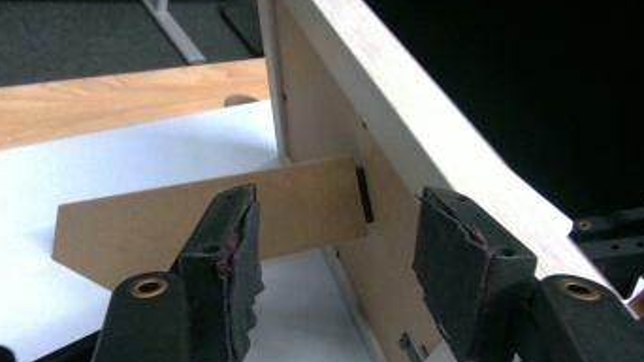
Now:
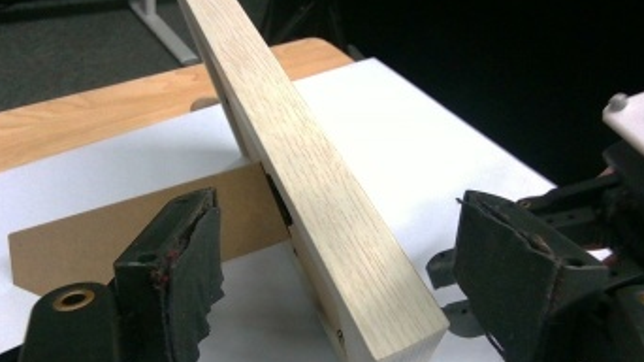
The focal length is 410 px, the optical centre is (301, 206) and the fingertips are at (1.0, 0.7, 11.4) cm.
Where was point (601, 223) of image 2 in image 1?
out of view
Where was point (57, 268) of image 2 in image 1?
[105, 245]
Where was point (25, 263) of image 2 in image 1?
[70, 237]
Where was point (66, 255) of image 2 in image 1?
[119, 233]
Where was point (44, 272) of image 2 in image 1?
[89, 248]
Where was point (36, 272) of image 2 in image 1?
[80, 248]
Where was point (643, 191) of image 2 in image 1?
out of view
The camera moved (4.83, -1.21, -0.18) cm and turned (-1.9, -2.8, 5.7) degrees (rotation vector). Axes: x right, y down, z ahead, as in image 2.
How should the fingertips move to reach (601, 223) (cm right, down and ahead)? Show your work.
In image 1: out of view, so can't triangulate
Depth ≈ 21.1 cm
Right of the camera ≈ 15.6 cm
Down from the camera ≈ 0.9 cm
From the fingertips = (right, down, depth) − fingertips = (15.6, 0.9, 21.1) − (1.0, 0.7, 11.4) = (14.6, 0.2, 9.7) cm
Is that point where the fingertips would close? no
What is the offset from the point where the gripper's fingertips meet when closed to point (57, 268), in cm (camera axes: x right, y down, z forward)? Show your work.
In image 1: (105, 245)
Lens distortion: small
Without the rotation = (105, 245) rotated by (1.9, 2.8, -5.7) degrees = (134, 248)
Shift in x = 134 − 57 = 77 px
Pixels from centre = 134 − 301 = -167 px
Depth = (focal length × move right − pixels from centre × move ahead) ÷ shift = (410 × 4.83 − (-167) × (-0.18)) ÷ 77 = (1980.3 − 30.06) ÷ 77 = 1950.24 ÷ 77 = 25.3 cm
Right of the camera ≈ -15.2 cm
Down from the camera ≈ 3.9 cm
From the fingertips = (right, down, depth) − fingertips = (-15.2, 3.9, 25.3) − (1.0, 0.7, 11.4) = (-16.2, 3.2, 13.9) cm
Is that point where the fingertips would close? no
